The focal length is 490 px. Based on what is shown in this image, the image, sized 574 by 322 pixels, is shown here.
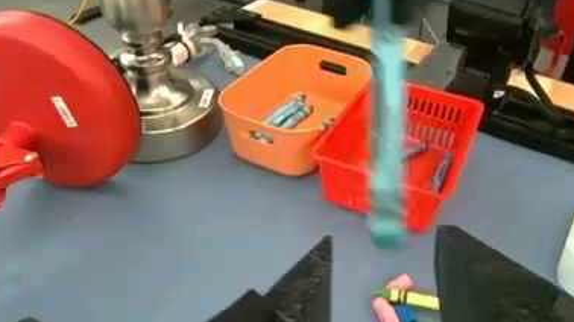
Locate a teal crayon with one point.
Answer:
(383,84)

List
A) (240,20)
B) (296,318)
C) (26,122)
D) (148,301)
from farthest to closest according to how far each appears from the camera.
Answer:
1. (240,20)
2. (26,122)
3. (148,301)
4. (296,318)

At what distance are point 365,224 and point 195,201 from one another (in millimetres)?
146

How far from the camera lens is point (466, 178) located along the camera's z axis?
17.81 inches

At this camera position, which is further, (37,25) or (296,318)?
(37,25)

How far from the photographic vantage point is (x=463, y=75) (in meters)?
0.513

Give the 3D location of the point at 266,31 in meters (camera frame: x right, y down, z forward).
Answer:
(-0.027, -0.176, 0.672)

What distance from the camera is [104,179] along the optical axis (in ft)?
1.382

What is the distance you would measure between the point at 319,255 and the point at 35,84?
1.135 ft

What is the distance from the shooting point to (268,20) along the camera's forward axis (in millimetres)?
692

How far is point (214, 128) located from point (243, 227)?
131mm

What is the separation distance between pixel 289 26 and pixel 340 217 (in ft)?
1.172

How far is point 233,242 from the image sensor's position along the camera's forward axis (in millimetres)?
392

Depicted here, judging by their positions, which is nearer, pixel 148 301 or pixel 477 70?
pixel 148 301

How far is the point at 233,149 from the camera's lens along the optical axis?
1.542 feet

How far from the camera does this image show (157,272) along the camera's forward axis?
1.207 feet

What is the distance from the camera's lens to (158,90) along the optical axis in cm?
47.2

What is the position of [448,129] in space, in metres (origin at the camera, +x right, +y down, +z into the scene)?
(0.160, -0.031, 0.475)
